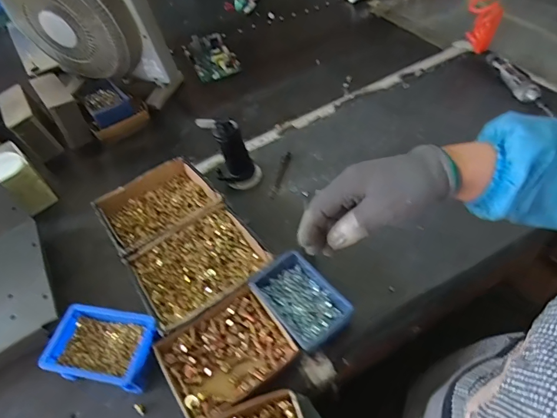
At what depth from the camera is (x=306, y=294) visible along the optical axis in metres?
0.632

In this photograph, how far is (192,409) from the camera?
20.70 inches

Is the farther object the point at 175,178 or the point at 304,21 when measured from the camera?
the point at 304,21

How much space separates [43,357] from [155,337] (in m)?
0.163

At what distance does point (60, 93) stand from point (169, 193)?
42.1 centimetres

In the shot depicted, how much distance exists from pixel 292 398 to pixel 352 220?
27.7 cm

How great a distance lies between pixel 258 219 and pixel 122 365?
351 mm

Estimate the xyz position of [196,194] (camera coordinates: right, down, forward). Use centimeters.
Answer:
(-17.1, -3.0, 81.8)

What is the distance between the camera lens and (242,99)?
1104 mm

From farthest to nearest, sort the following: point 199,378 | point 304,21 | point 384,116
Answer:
point 304,21
point 384,116
point 199,378

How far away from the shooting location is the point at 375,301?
24.26 inches

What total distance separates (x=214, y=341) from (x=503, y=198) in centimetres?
43.1

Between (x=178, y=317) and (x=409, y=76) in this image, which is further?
(x=409, y=76)

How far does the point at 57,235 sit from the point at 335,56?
1.068 metres

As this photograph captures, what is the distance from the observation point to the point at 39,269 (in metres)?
0.696

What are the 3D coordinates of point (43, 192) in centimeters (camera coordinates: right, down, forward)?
(-49.8, -3.4, 83.2)

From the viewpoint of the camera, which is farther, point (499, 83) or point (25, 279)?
point (499, 83)

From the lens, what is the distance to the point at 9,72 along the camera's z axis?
1514 millimetres

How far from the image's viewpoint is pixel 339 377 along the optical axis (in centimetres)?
57.4

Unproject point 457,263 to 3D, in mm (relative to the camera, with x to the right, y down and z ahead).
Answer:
(294, 90, 646)

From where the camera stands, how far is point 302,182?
0.819 metres

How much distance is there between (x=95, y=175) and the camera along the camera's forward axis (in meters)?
0.955

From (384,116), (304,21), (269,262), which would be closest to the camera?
(269,262)
